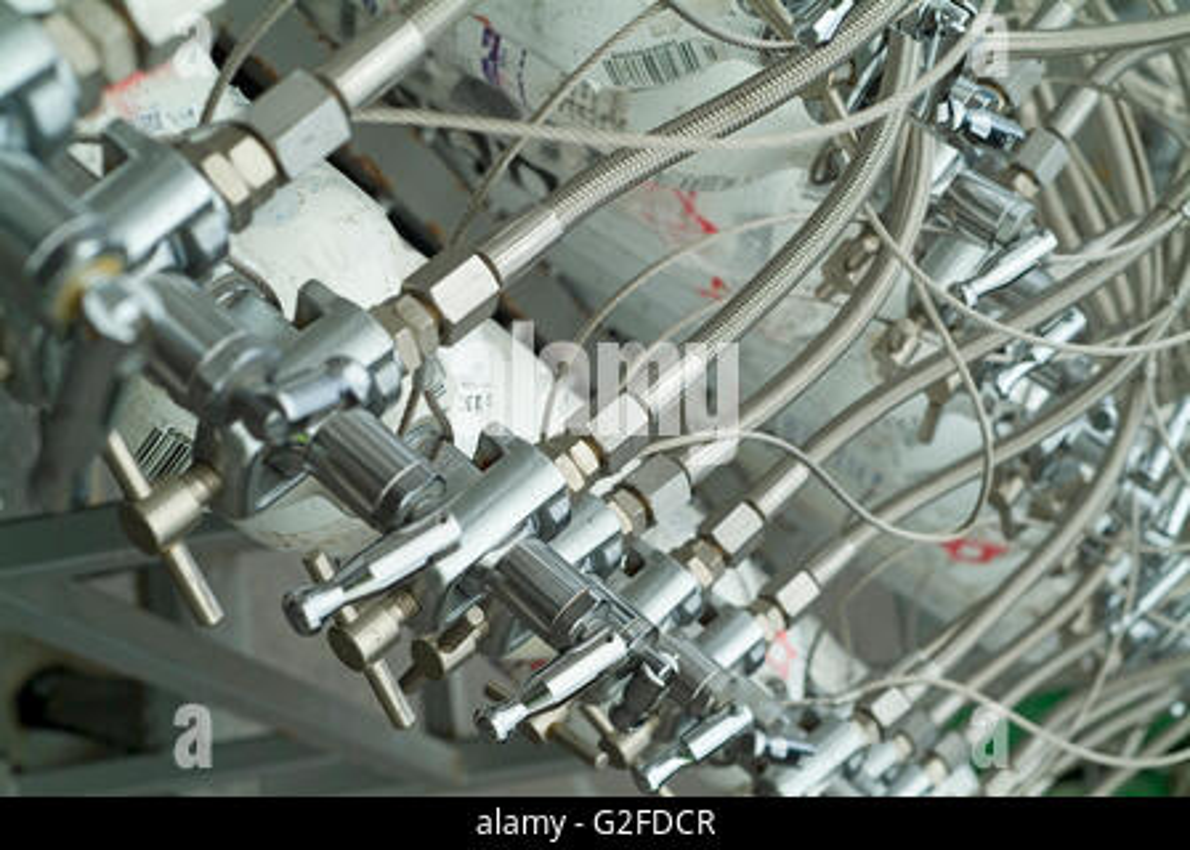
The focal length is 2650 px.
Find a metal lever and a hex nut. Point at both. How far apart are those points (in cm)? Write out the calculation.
Metal lever: at (171, 548), depth ≈ 91.9 cm
Hex nut: at (298, 123), depth ≈ 88.3 cm
Difference in the image plane ≈ 15.1 cm
Depth difference = 91.9 - 88.3 = 3.6 cm
Total distance = √(difference in the image plane² + depth difference²) = √(15.1² + 3.6²) = 15.5 cm
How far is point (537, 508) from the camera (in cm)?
96.9
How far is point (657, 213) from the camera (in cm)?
133.0
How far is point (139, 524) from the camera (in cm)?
90.7
